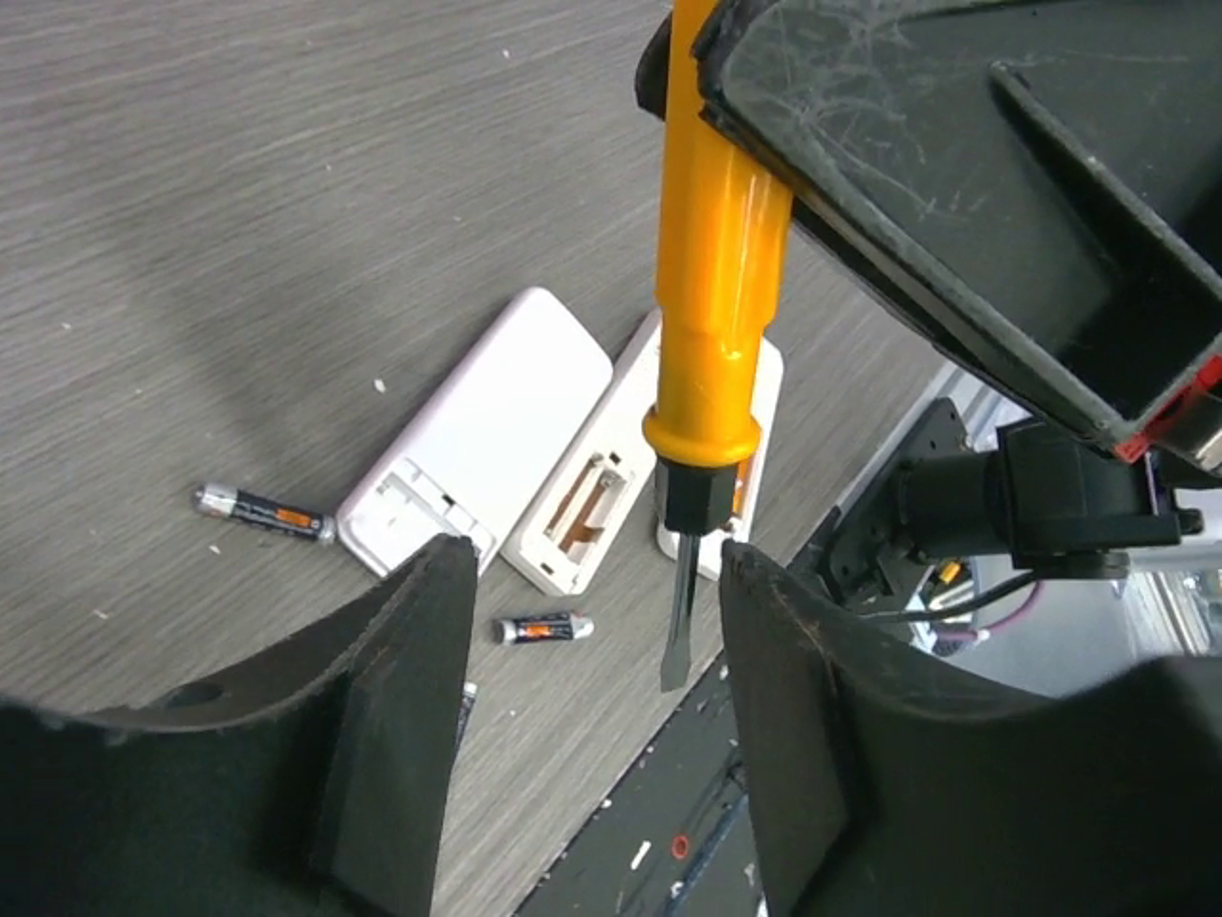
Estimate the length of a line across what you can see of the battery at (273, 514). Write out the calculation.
Actual size ≈ 4.4 cm
Edges: (195, 495), (334, 530)
Apparent size = √((334 - 195)² + (530 - 495)²) = 143 px
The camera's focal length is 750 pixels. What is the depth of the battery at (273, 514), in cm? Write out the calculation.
Depth = focal length · actual size / apparent size = 750 · 4.4 / 143 = 23.1 cm
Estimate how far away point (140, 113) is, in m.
0.239
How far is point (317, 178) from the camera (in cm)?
27.3
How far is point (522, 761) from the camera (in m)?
0.290
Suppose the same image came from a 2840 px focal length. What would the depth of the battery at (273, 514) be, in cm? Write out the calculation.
Depth = focal length · actual size / apparent size = 2840 · 4.4 / 143 = 87.4 cm
